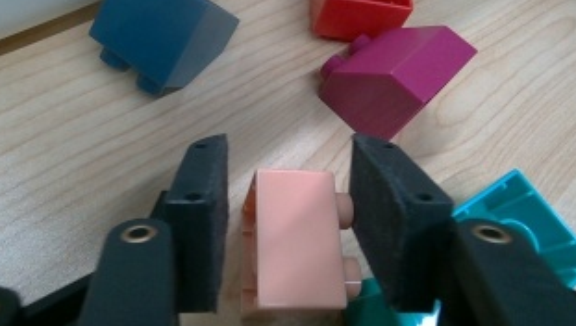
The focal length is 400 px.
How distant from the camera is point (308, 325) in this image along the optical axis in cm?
11.4

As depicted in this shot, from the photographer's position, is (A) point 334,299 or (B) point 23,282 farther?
(B) point 23,282

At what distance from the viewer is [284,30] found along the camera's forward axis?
0.512ft

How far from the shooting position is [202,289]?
7.2 centimetres

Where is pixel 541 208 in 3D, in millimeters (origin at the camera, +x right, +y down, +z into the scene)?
(72, 13, 121)

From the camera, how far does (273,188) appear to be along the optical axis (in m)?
0.081

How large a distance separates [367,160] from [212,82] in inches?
2.93

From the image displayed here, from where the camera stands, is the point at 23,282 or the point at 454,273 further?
the point at 23,282

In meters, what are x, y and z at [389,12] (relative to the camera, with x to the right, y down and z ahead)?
(0.035, -0.053, 0.142)

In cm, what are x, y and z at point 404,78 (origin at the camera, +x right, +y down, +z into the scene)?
(3.3, -2.4, 11.7)

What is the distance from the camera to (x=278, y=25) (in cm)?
15.7

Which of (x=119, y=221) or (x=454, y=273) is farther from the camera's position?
(x=119, y=221)

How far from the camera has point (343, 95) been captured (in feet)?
0.449

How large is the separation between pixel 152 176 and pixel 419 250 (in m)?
0.081

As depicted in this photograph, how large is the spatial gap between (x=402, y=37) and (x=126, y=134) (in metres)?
0.095

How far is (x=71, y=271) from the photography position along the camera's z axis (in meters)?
0.105

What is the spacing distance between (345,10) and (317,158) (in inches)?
2.11

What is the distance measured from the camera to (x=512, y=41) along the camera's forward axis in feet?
0.598

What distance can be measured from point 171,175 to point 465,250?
0.086 m

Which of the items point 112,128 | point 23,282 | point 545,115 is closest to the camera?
point 23,282

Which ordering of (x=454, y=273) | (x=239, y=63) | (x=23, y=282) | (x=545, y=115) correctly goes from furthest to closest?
(x=545, y=115) → (x=239, y=63) → (x=23, y=282) → (x=454, y=273)

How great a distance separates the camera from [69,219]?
11.0 cm

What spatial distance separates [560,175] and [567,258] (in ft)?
0.158
